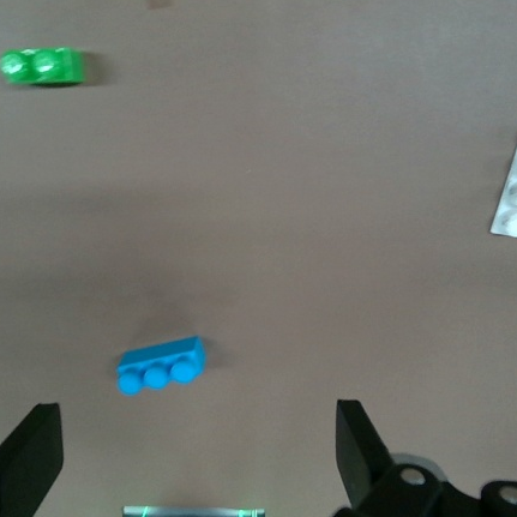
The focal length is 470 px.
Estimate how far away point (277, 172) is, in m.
0.504
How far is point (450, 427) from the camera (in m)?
0.580
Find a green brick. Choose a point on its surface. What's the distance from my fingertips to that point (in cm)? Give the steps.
Where the fingertips would meet: pixel (201, 410), depth ≈ 16.4 cm
Green brick: pixel (23, 66), depth ≈ 44.9 cm
Forward = object depth - fingertip depth = 44.9 - 16.4 = 28.5 cm
Right of the fingertips ≈ -19.1 cm
Down from the fingertips ≈ -22.6 cm
Total distance = √(forward² + right² + down²) = √(28.5² + (-19.1)² + (-22.6)²) = 41.1 cm
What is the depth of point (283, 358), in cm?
56.4
